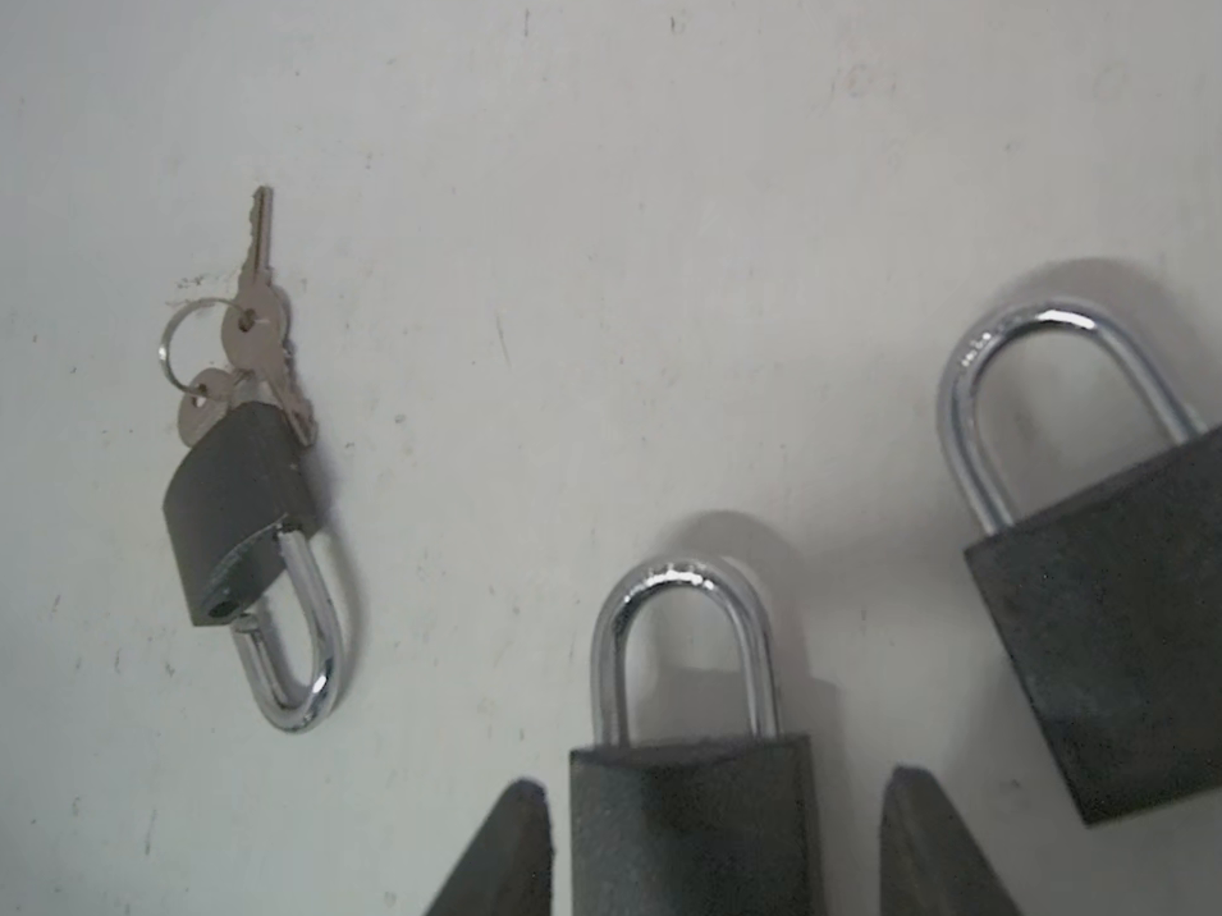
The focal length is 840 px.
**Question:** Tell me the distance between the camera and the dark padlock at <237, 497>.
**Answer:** 16.4cm

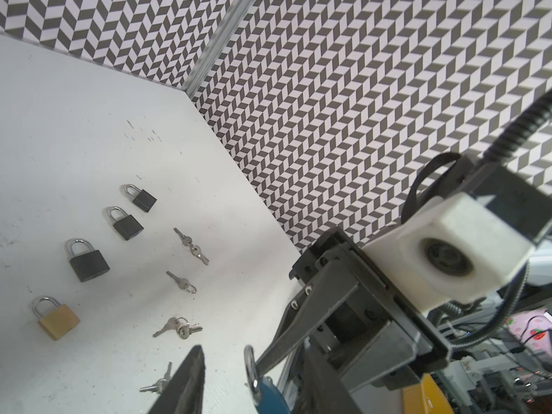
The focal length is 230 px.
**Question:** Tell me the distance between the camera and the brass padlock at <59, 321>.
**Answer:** 23.7cm

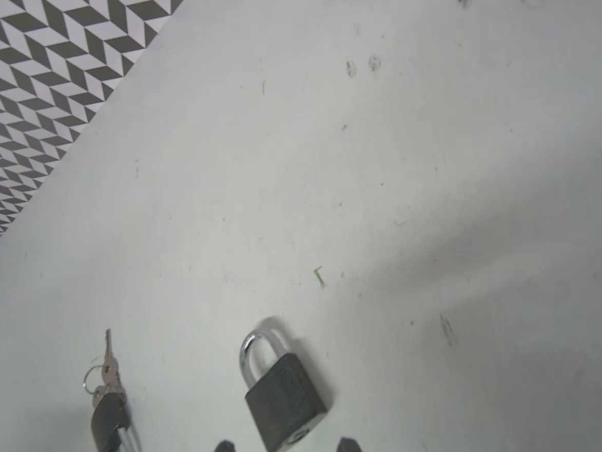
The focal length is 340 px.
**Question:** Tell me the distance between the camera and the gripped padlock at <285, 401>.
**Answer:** 14.5cm

